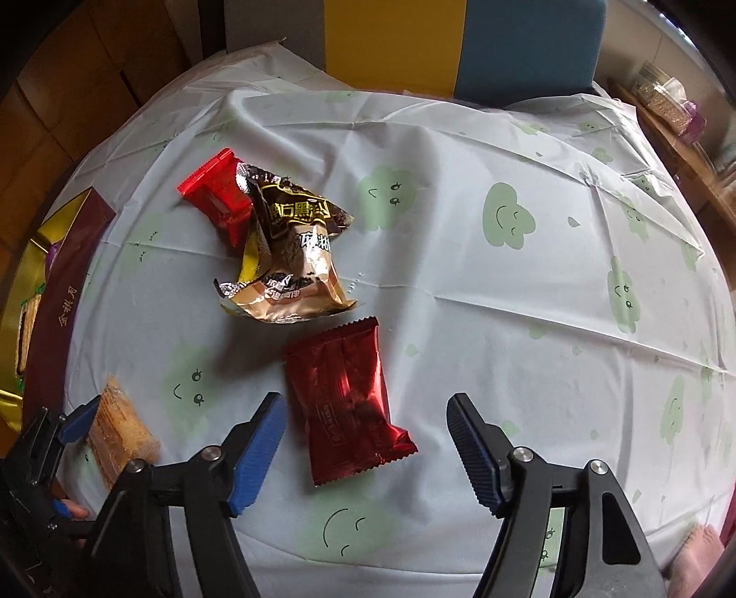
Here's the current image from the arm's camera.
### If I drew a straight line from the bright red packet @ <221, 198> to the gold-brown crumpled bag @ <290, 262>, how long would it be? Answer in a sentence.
Between the bright red packet @ <221, 198> and the gold-brown crumpled bag @ <290, 262>, the distance is 0.100 m.

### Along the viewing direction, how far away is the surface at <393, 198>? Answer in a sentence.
The distance between the lens and the surface at <393, 198> is 0.192 m.

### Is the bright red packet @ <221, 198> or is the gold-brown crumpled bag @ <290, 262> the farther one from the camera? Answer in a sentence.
Ranking the bright red packet @ <221, 198> and the gold-brown crumpled bag @ <290, 262> by depth, the farther comes out as the bright red packet.

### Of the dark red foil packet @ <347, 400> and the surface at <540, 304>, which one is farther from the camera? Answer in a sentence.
Comparing the surface at <540, 304> with the dark red foil packet @ <347, 400>, the object at greater depth is the surface at <540, 304>.

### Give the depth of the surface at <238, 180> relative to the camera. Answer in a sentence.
The range from the camera to the surface at <238, 180> is 0.156 m.

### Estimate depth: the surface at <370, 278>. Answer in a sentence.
The distance from the camera to the surface at <370, 278> is 0.171 m.

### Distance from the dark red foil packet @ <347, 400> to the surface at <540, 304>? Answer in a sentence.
The dark red foil packet @ <347, 400> lies at a distance from the surface at <540, 304> of about 0.138 m.

